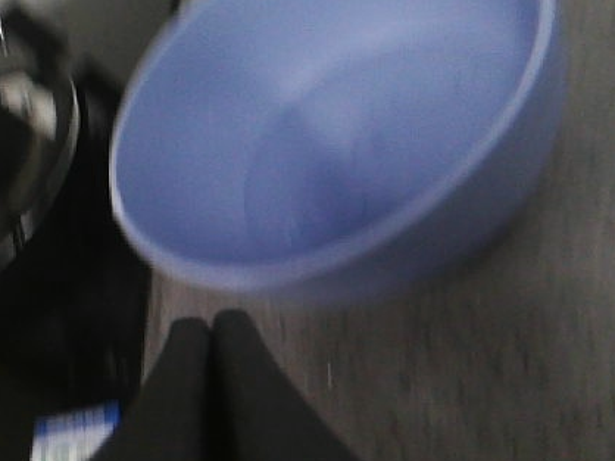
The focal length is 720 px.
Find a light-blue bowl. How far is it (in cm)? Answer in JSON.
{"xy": [342, 120], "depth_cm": 27.6}
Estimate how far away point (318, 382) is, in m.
0.24
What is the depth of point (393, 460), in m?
0.21
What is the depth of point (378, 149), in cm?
26.4
